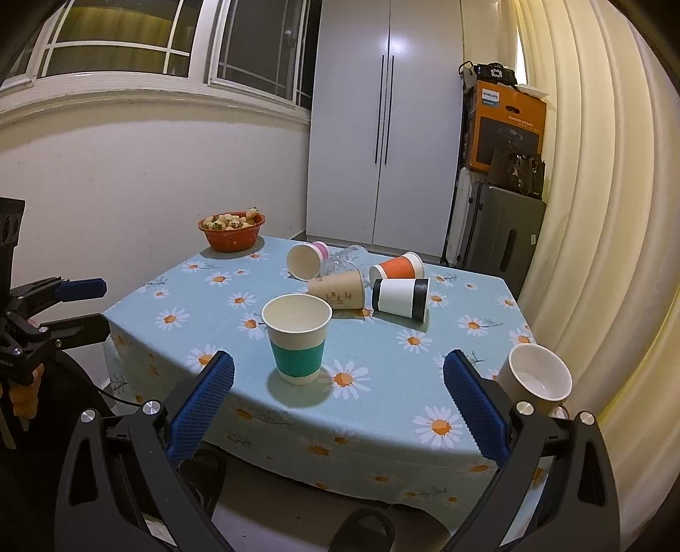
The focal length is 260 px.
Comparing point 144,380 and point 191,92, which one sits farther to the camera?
point 191,92

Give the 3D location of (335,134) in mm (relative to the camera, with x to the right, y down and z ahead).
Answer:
(-9, -994, 1556)

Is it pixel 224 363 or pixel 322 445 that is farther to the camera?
pixel 322 445

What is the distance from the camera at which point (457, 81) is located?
1.149m

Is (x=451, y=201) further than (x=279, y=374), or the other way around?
(x=451, y=201)

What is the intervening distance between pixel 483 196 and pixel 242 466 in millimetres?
1416

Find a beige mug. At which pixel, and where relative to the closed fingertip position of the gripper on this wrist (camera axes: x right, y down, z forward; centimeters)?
(534,377), offset (27.0, 9.4, 13.5)

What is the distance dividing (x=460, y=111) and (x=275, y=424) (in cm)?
179.6

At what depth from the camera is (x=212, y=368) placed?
0.299 ft

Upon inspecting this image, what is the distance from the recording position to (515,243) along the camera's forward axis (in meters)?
1.053

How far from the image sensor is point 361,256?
503 millimetres

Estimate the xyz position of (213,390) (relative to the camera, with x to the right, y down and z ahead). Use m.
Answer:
(-0.048, 0.042, 0.088)

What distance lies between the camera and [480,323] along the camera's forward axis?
1.385 ft

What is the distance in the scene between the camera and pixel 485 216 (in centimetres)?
107.7

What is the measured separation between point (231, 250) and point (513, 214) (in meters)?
1.196

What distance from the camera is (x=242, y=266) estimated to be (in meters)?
0.571

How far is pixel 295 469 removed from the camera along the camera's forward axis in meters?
0.340

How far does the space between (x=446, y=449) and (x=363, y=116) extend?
1.765 m
